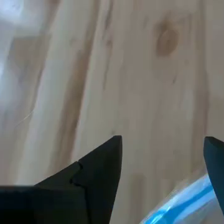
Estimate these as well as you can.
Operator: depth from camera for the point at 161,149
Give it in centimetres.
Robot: I'd say 13.8 centimetres.
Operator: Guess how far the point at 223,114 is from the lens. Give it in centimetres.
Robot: It's 12.9 centimetres away.
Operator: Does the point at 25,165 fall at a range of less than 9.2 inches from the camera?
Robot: yep
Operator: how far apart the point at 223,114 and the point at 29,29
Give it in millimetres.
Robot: Estimated: 199 millimetres.
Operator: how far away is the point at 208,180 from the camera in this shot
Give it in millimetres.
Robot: Depth: 119 millimetres.
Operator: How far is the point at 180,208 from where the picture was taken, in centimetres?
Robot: Maybe 12.2 centimetres.
